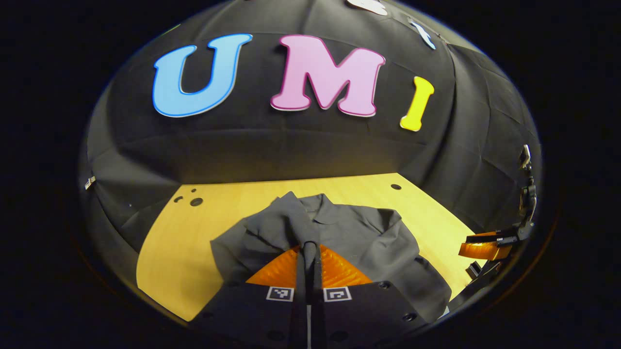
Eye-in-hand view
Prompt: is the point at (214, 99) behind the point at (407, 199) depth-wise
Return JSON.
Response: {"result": false}

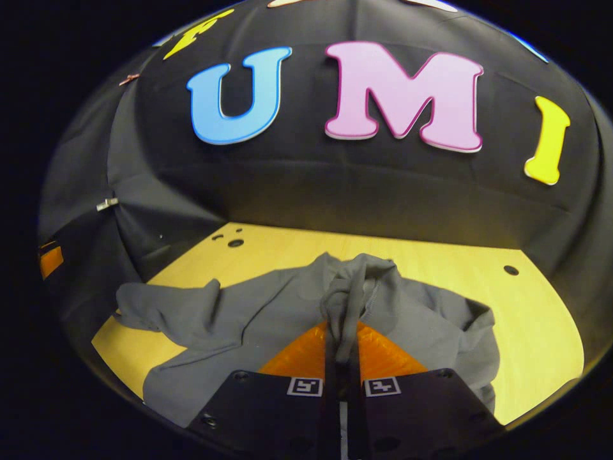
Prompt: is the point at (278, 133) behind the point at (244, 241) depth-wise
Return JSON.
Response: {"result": false}

